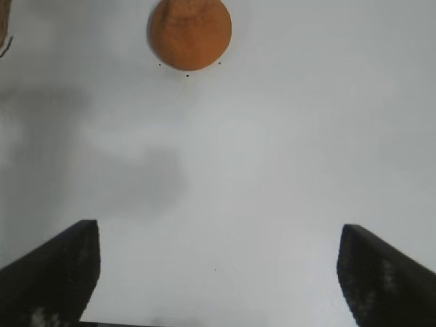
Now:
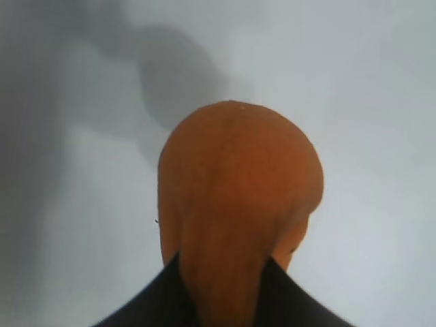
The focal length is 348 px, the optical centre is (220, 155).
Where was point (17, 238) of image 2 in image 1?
[42, 52]
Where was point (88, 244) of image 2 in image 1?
[96, 55]
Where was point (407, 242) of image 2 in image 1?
[318, 44]
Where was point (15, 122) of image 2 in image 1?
out of view
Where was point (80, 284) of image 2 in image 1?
[87, 85]
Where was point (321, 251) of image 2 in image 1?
[261, 51]
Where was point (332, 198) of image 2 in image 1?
[266, 14]
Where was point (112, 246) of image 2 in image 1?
[113, 56]
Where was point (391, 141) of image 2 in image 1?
out of view
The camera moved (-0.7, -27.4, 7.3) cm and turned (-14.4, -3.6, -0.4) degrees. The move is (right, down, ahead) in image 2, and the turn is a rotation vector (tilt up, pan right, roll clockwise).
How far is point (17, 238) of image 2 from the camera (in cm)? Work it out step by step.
Match in image 1: (42, 52)
Lens distortion: small
Without the rotation = (42, 52) rotated by (14.4, 3.6, 0.4) degrees = (51, -49)
Parallax in y = -49 - 238 = -287 px
Pixels from centre = -49 - 155 = -204 px
Depth = (focal length · move down - pixels from centre · move ahead) / parallax = (348 · (-27.4) - (-204) · 7.3) / (-287) = (-9535.2 - (-1489.2)) / (-287) = -8046 / (-287) = 28.0 cm
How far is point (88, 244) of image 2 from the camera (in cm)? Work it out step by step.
Match in image 1: (96, 55)
Lens distortion: small
Without the rotation = (96, 55) rotated by (14.4, 3.6, 0.4) degrees = (109, -47)
Parallax in y = -47 - 244 = -291 px
Pixels from centre = -47 - 155 = -202 px
Depth = (focal length · move down - pixels from centre · move ahead) / parallax = (348 · (-27.4) - (-202) · 7.3) / (-291) = (-9535.2 - (-1474.6)) / (-291) = -8060.6 / (-291) = 27.7 cm
